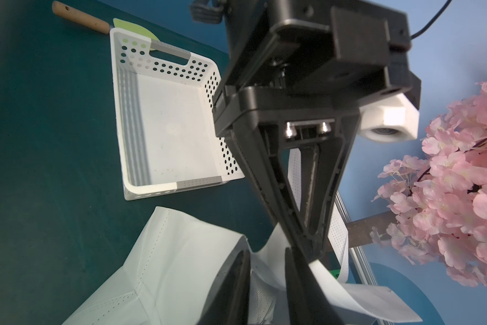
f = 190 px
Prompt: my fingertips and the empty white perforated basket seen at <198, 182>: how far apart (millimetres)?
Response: 257 mm.

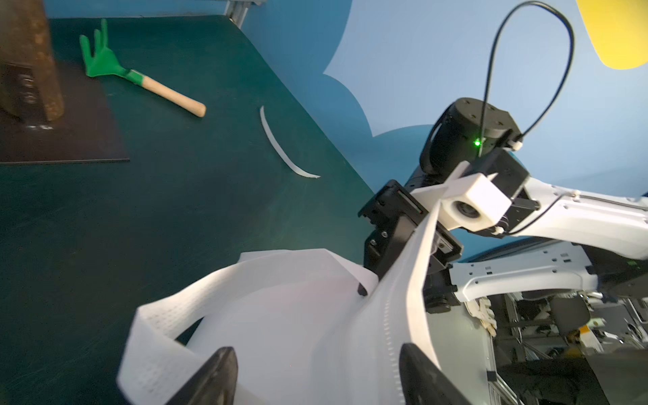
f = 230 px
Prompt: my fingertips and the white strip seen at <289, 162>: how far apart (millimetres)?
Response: 427 mm.

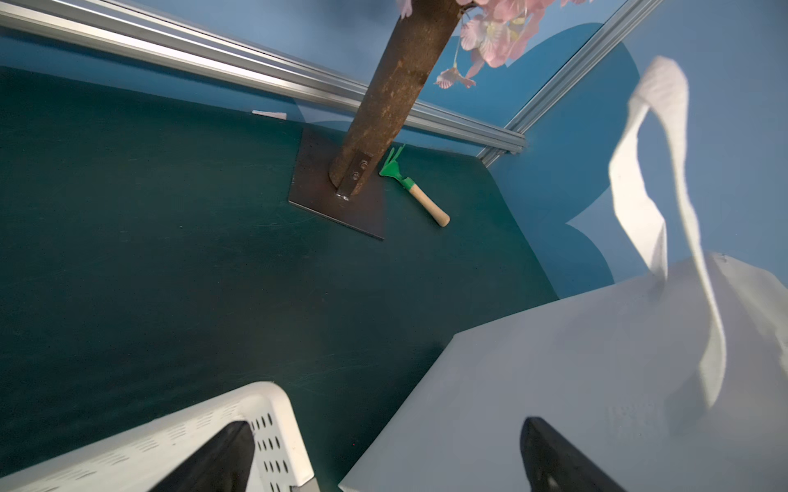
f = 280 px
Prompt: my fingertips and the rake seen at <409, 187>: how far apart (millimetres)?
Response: 417 mm.

